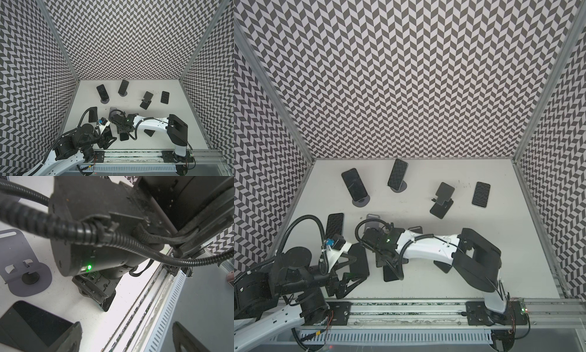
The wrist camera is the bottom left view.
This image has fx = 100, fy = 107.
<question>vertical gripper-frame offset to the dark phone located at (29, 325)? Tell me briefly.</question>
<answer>Approximately 127 mm down.</answer>
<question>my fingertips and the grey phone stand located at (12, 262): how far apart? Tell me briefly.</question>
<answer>Something like 255 mm.</answer>
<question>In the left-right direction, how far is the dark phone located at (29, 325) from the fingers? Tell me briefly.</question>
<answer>Probably 204 mm left.</answer>
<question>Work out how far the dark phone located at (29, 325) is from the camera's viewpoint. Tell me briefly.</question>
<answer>228 mm or so.</answer>
